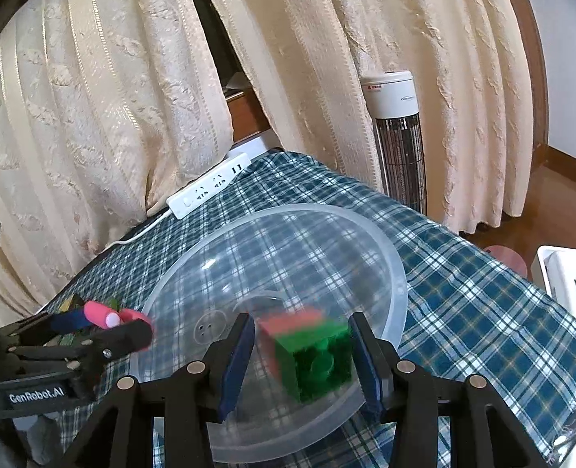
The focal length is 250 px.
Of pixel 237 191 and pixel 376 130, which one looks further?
pixel 376 130

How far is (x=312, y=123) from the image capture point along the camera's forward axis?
0.530m

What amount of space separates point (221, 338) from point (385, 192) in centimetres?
50.9

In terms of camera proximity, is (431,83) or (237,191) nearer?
(237,191)

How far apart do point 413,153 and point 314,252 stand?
0.460 m

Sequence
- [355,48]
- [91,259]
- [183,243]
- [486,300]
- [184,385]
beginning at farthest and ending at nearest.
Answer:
[91,259] → [355,48] → [183,243] → [486,300] → [184,385]

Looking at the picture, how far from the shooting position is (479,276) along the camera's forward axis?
0.462 feet

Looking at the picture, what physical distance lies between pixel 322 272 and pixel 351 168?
1.268 ft

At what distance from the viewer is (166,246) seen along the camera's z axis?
0.388m

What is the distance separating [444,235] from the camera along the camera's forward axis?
187 millimetres

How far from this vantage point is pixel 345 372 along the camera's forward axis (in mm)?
101

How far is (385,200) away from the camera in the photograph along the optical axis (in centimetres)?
25.8

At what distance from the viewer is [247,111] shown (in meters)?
0.537

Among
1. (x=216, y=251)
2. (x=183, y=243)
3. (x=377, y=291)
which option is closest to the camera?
(x=377, y=291)

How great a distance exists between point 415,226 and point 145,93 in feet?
1.834

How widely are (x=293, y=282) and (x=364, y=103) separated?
398 mm

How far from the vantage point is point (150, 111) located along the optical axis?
44.0cm

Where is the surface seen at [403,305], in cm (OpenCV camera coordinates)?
(6.3, 3.8, 12.3)

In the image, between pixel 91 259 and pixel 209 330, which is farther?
pixel 91 259

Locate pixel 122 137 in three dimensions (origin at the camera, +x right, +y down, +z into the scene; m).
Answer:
(-0.342, -0.204, 0.406)

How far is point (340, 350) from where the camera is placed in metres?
0.097

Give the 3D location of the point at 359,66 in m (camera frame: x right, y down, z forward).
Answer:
(0.156, -0.394, 0.470)

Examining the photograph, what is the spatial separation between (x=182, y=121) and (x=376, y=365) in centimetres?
43.9
